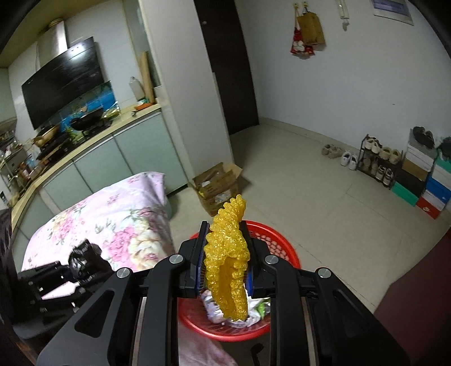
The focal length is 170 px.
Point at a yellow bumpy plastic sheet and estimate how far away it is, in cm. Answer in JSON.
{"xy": [227, 256], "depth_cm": 7.8}
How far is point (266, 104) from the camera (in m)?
2.107
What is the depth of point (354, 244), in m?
0.774
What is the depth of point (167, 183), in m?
1.391
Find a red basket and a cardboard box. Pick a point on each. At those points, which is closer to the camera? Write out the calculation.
Red basket: pixel (191, 310), depth ≈ 21.7 cm
Cardboard box: pixel (216, 184), depth ≈ 112.1 cm
Comparison: 21.7 < 112.1
Closer: red basket
